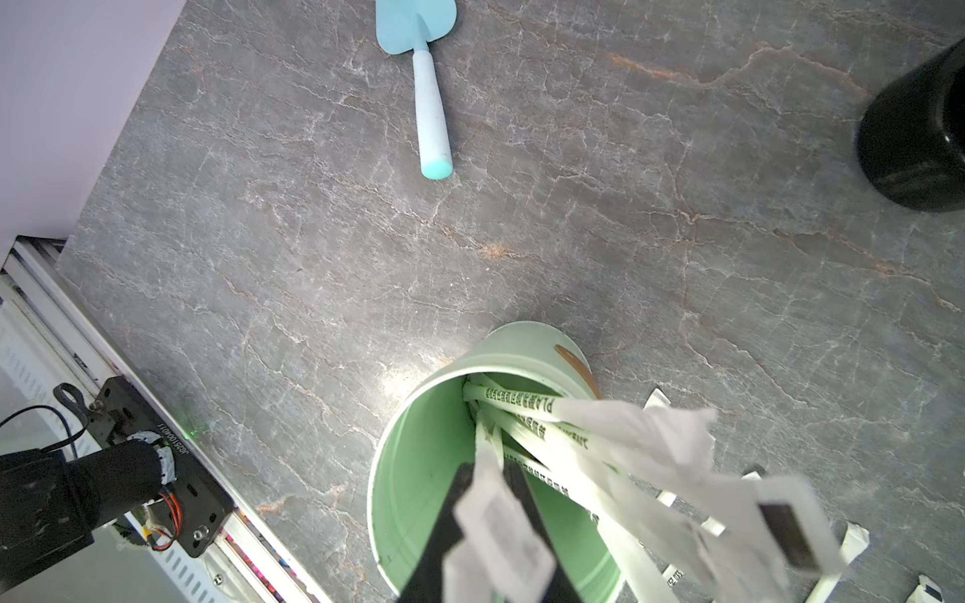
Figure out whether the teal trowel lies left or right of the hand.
To bring the tool in line with the teal trowel, nudge it left.

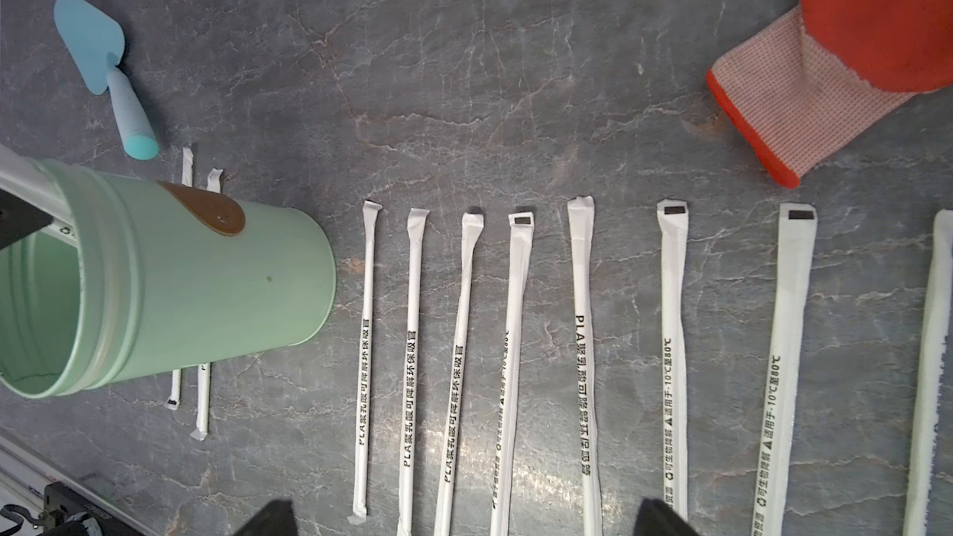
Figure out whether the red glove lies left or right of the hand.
To bring the tool in line with the red glove, nudge it right.

